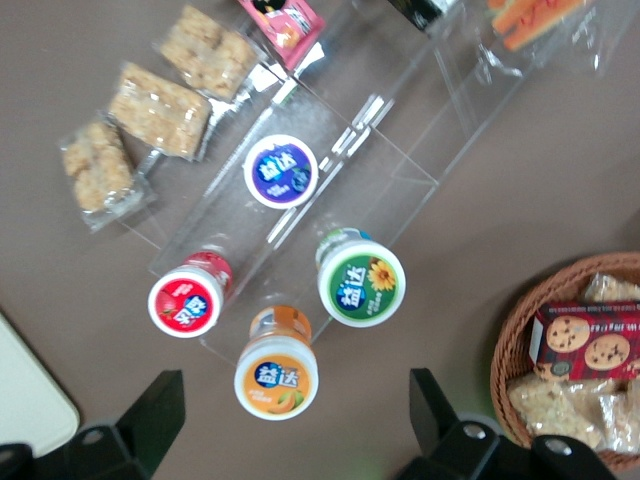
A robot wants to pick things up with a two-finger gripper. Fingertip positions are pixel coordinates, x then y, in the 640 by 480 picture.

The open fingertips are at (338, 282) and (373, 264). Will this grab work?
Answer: No

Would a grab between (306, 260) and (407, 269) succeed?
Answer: Yes

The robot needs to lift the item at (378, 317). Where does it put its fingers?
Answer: [[308, 299], [403, 247]]

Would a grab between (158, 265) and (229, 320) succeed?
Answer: Yes

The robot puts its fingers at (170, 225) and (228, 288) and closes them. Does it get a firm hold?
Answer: No

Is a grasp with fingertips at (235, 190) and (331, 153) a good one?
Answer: Yes

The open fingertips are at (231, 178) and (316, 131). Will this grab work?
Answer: Yes

